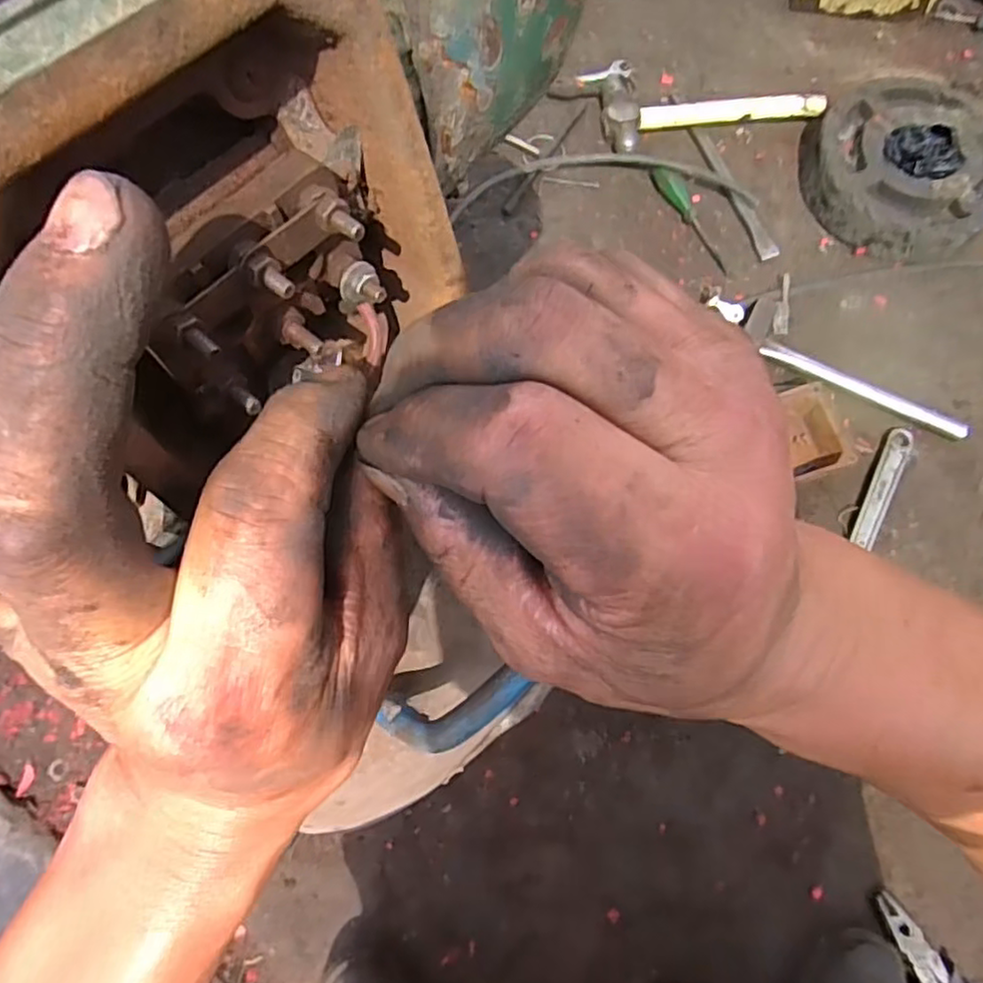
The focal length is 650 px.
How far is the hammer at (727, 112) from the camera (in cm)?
88.7
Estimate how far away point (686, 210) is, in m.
0.832
